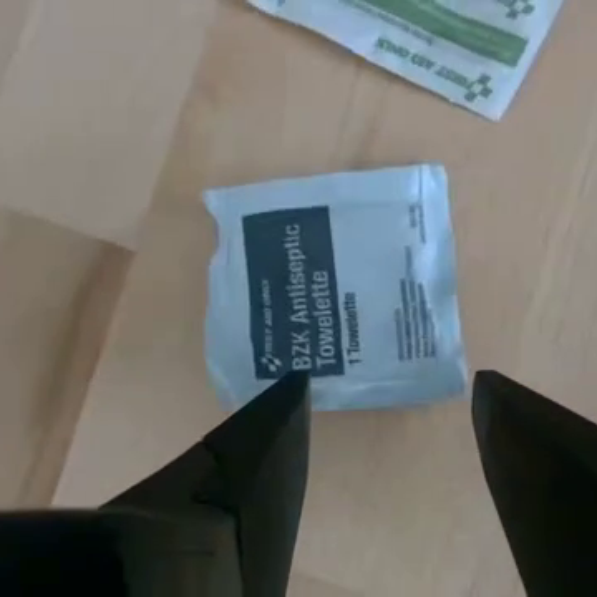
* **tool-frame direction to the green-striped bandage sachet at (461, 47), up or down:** up
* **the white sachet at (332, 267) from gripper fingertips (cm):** 3.0
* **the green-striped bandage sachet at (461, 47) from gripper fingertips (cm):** 7.6
